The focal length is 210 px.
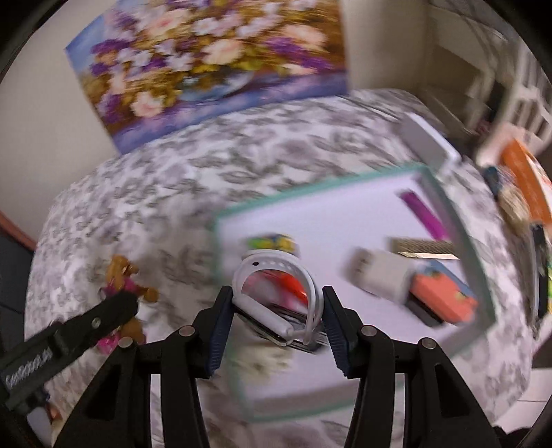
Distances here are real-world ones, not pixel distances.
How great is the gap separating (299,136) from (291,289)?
0.831ft

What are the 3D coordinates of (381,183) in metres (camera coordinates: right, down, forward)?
(0.140, -0.070, 0.247)

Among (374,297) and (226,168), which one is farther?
(226,168)

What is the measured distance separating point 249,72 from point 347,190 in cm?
30.8

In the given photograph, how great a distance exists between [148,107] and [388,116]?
506mm

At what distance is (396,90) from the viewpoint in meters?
0.36

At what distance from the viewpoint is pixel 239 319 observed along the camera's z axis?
211mm

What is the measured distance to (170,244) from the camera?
271mm

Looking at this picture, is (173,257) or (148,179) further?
(148,179)

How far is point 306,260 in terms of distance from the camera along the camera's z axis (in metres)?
0.23

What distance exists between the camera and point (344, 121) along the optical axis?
32.4 centimetres

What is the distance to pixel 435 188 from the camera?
0.22 metres

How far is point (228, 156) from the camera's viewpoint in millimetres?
322

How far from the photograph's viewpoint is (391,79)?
371 mm

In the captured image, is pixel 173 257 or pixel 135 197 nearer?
pixel 173 257

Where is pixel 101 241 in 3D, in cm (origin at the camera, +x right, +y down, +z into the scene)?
(-33.3, 0.9, 30.6)

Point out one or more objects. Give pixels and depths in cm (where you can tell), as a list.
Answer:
- white strap (276, 276)
- tray (456, 222): 19.0 cm

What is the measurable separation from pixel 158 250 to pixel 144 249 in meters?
0.03
